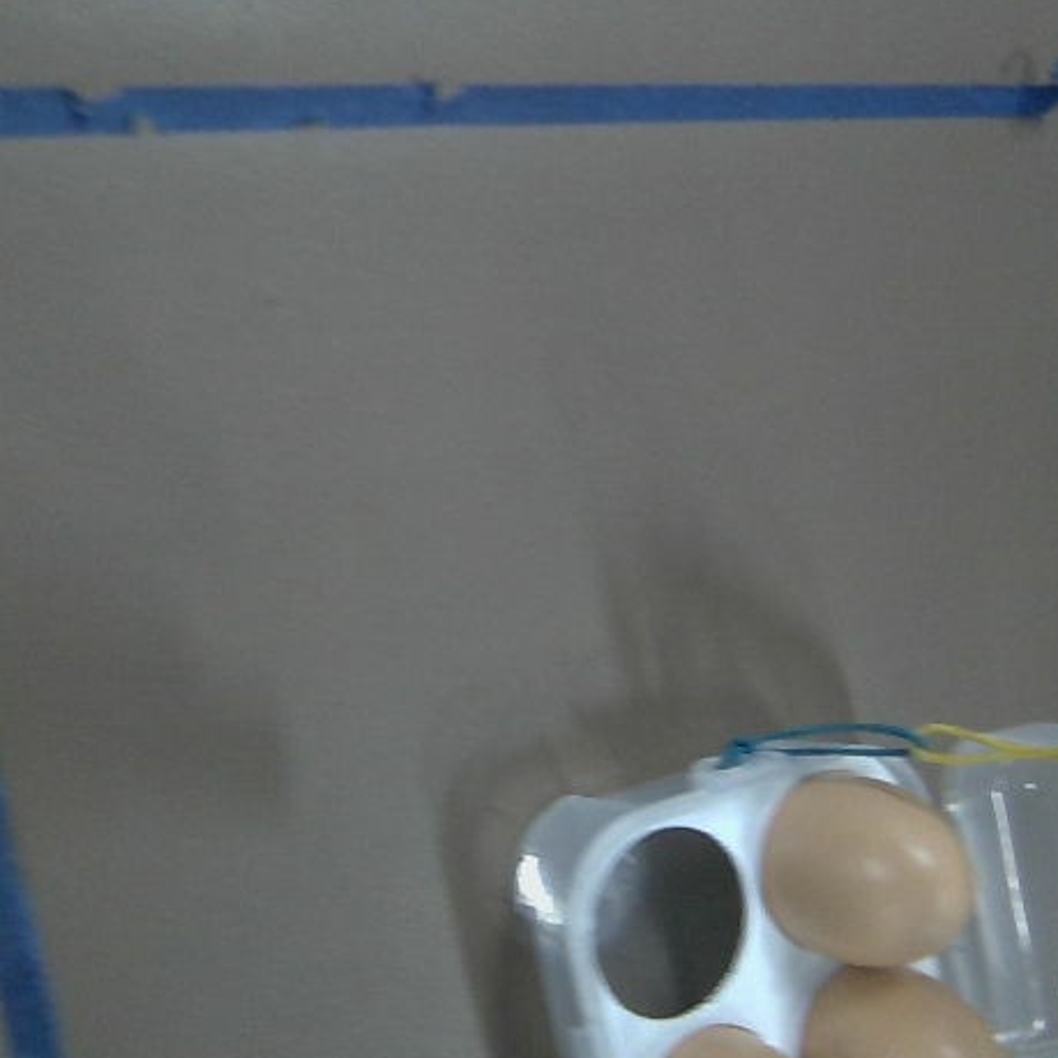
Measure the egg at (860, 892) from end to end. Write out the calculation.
Real size ≈ 4.2 cm
Opposite edges: (836, 959), (900, 789)
Apparent size = √((900 - 836)² + (959 - 789)²) = 182 px
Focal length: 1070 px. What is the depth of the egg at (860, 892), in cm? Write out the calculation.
Depth = focal length × real size / apparent size = 1070 × 4.2 / 182 = 24.7 cm
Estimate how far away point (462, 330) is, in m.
0.259
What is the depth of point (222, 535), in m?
0.233
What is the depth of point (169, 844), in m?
0.226
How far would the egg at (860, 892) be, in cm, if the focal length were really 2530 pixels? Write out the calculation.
Depth = focal length × real size / apparent size = 2530 × 4.2 / 182 = 58.4 cm
